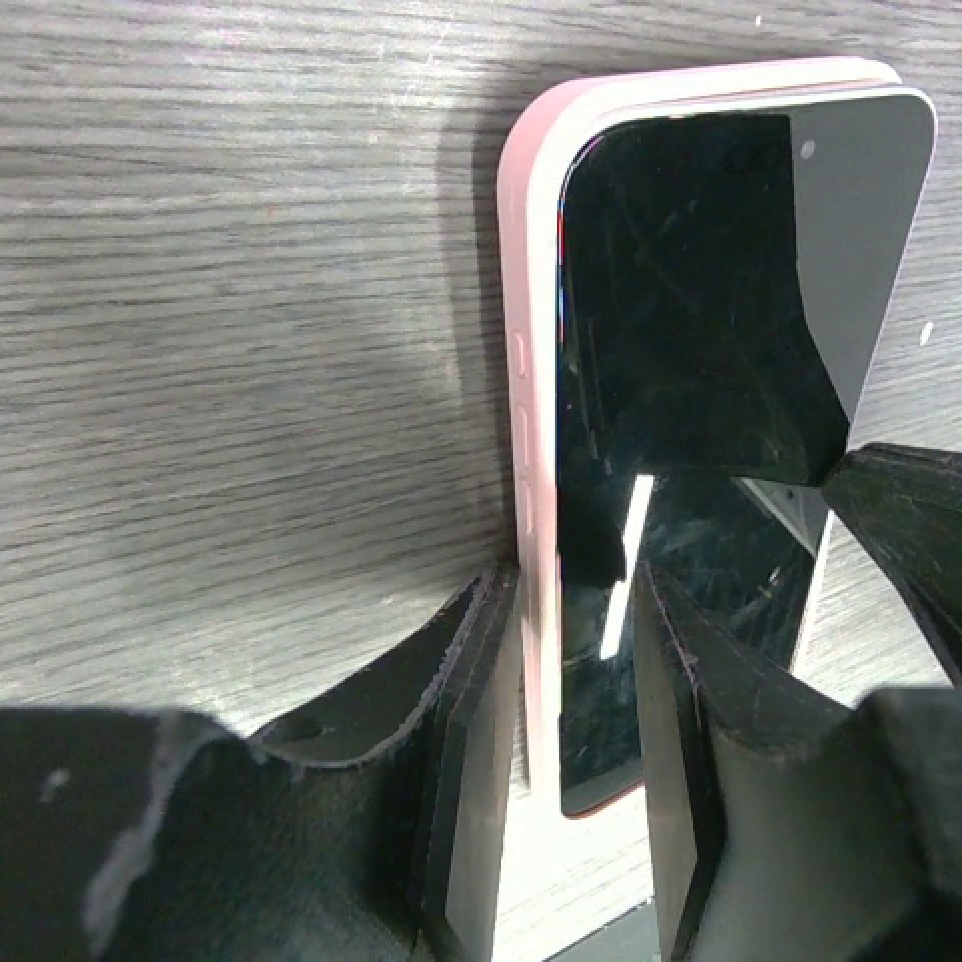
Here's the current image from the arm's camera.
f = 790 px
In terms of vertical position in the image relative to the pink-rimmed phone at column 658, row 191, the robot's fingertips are further down.
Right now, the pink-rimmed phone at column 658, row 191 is 7 centimetres from the gripper tips.
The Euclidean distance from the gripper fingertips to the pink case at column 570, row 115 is 8 centimetres.
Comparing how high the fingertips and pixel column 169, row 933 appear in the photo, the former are higher.
